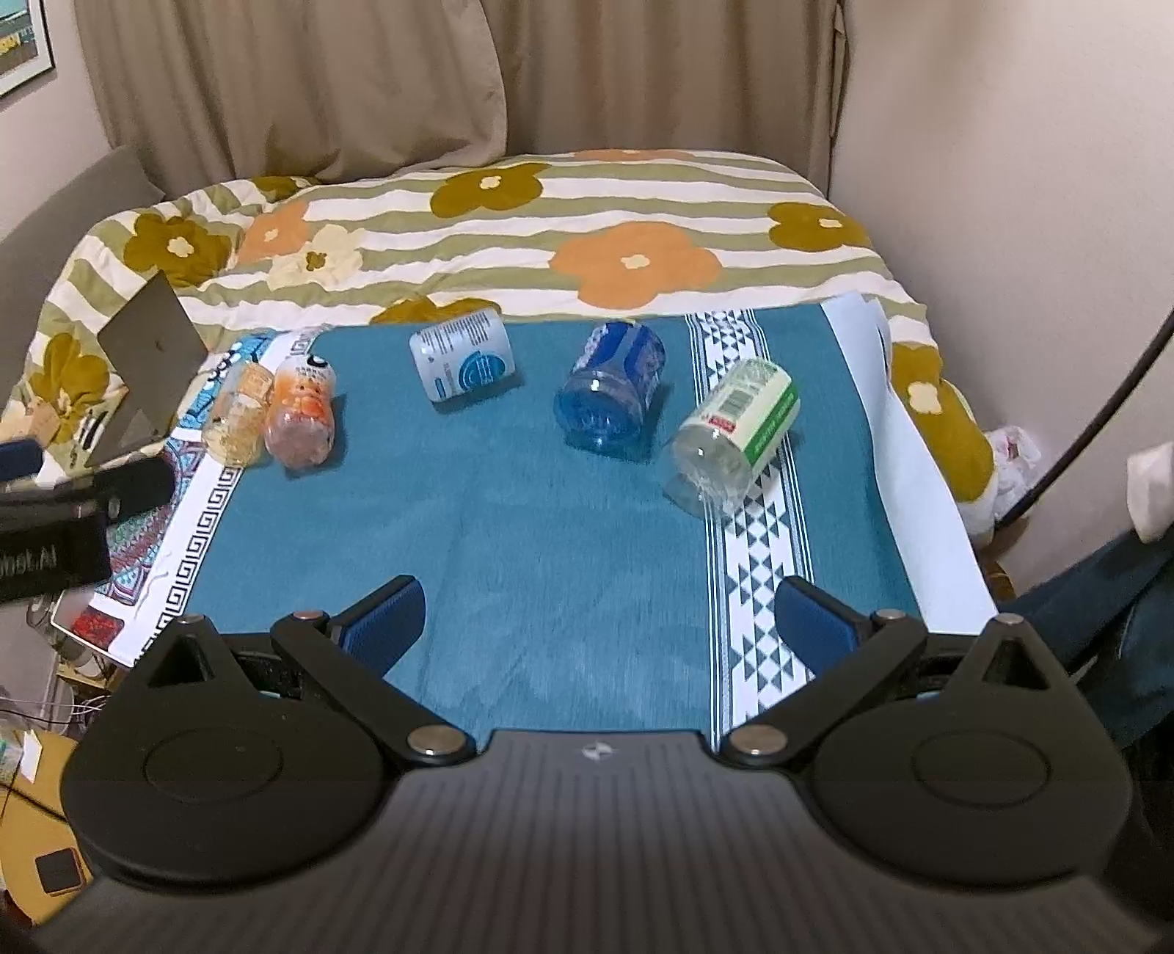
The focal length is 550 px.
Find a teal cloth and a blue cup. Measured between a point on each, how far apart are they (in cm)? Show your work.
Teal cloth: at (514, 551), depth ≈ 36.5 cm
Blue cup: at (613, 390), depth ≈ 37.6 cm
Offset in the image plane ≈ 12.9 cm
Depth offset = 37.6 − 36.5 = 1.1 cm
Total distance = √(offset in the image plane² + depth offset²) = √(12.9² + 1.1²) = 12.9 cm
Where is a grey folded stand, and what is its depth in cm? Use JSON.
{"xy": [147, 368], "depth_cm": 68.9}
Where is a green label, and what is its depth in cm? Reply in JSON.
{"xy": [734, 434], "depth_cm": 33.9}
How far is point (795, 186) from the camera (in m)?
1.152
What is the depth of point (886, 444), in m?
0.347
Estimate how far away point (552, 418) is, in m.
0.439
